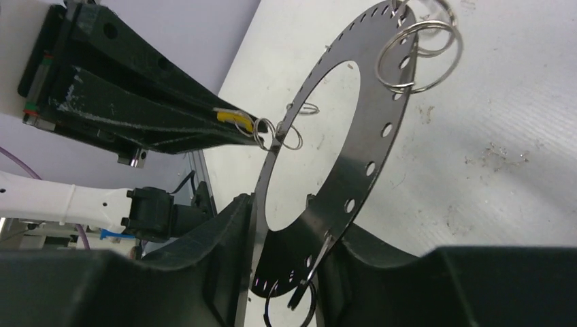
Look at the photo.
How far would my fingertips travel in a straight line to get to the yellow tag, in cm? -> 7.2 cm
